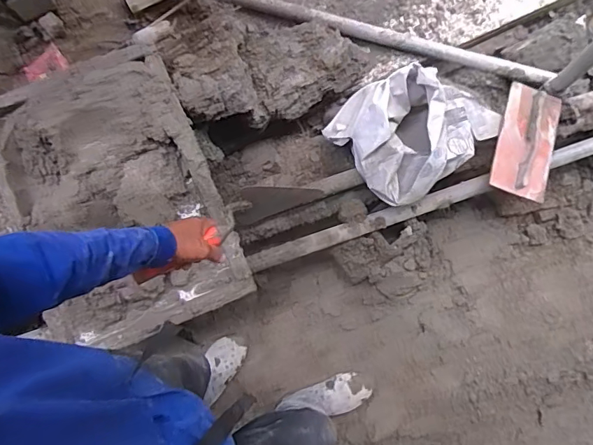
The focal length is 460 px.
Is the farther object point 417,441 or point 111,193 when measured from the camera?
point 417,441

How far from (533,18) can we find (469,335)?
111.9 centimetres

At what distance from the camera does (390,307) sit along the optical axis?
137.5cm

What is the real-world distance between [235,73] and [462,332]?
100.4 cm

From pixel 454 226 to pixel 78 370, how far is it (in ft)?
4.142

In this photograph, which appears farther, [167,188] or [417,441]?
[417,441]

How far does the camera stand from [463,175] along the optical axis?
1363 millimetres

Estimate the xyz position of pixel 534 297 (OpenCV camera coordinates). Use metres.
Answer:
(0.731, 0.229, 1.407)

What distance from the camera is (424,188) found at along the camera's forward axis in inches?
46.12

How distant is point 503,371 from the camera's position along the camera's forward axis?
1.358m

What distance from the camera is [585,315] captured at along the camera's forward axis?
1398 millimetres

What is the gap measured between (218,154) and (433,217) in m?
0.682

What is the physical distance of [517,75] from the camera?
4.892ft

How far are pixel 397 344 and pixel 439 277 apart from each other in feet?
0.784

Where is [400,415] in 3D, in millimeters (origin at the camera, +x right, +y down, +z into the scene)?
(301, 559, 1329)

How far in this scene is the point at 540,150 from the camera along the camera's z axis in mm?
1261

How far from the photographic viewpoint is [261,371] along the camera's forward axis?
4.398ft

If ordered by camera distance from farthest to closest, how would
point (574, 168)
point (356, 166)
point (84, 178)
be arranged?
point (574, 168), point (356, 166), point (84, 178)

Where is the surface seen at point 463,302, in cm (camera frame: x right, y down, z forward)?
(50.8, 24.3, 139.0)

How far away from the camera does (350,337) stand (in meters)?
1.371

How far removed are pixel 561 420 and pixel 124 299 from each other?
1.320 metres

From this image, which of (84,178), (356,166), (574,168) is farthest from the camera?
(574,168)

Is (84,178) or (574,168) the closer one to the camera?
(84,178)
